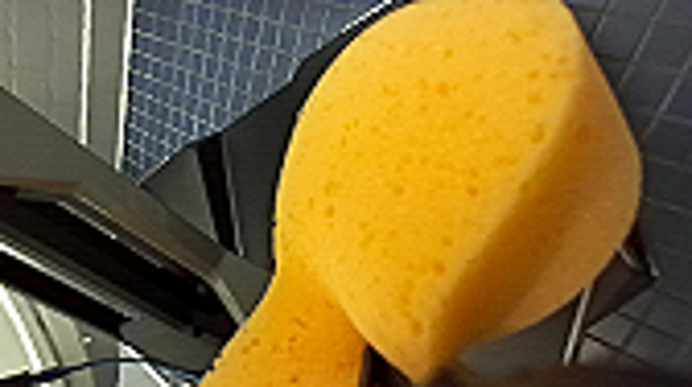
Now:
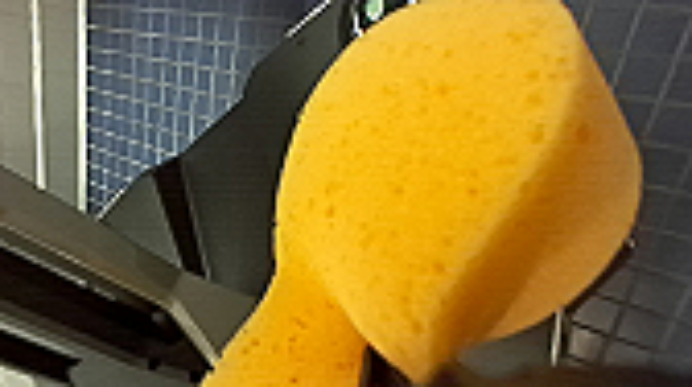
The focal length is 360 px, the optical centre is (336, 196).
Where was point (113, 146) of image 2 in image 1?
[151, 109]
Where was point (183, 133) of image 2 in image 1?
[220, 104]
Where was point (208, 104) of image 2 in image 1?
[247, 80]
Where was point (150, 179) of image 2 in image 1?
[192, 151]
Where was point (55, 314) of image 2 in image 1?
[116, 279]
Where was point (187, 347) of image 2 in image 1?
[225, 320]
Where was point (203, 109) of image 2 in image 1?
[244, 84]
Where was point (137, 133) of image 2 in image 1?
[177, 100]
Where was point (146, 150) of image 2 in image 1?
[183, 117]
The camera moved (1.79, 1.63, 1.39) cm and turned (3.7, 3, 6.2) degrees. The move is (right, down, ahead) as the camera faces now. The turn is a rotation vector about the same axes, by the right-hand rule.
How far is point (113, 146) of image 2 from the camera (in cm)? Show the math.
Match in image 1: (151, 109)
Lens distortion: small
With the camera's turn undone = (151, 109) rotated by (-3.7, -3, -6.2) degrees = (122, 153)
Parallax in x = 122 - 113 = 9 px, too small to triangulate
Estimated depth ≈ 96.1 cm
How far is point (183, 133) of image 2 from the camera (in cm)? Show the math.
Match in image 1: (220, 104)
Lens distortion: small
With the camera's turn undone = (220, 104) rotated by (-3.7, -3, -6.2) degrees = (192, 141)
Parallax in x = 192 - 183 = 9 px, too small to triangulate
Estimated depth ≈ 82.0 cm
